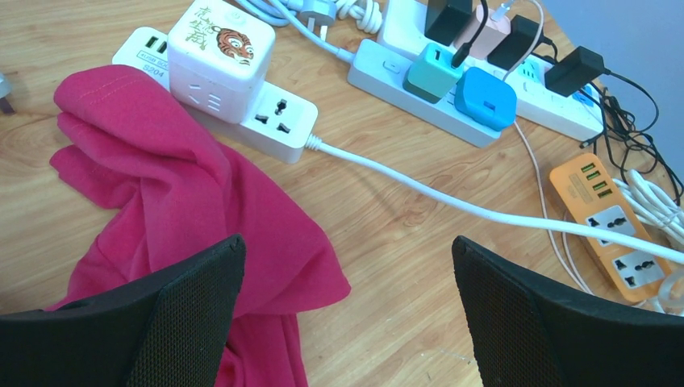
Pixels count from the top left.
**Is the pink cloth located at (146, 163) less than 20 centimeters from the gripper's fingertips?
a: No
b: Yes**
b

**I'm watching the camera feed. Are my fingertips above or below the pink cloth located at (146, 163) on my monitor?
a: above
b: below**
b

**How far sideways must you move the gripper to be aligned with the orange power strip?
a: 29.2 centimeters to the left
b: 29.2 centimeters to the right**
b

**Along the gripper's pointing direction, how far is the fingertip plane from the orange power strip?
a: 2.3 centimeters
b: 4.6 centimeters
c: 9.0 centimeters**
c

